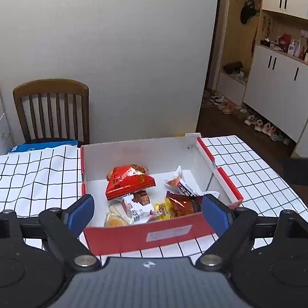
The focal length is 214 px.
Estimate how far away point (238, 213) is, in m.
0.095
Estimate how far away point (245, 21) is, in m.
2.395
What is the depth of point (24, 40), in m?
0.852
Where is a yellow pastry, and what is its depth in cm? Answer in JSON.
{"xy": [113, 220], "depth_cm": 37.5}
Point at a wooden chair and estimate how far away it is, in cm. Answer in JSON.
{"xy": [52, 110], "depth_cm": 110.4}
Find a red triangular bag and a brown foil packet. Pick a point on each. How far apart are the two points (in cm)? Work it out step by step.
Red triangular bag: pixel (129, 182), depth ≈ 42.9 cm
Brown foil packet: pixel (184, 204), depth ≈ 37.5 cm
Gap in the image plane ≈ 10.8 cm
Depth gap = 42.9 - 37.5 = 5.4 cm
Straight-line distance = √(gap in the image plane² + depth gap²) = √(10.8² + 5.4²) = 12.1 cm
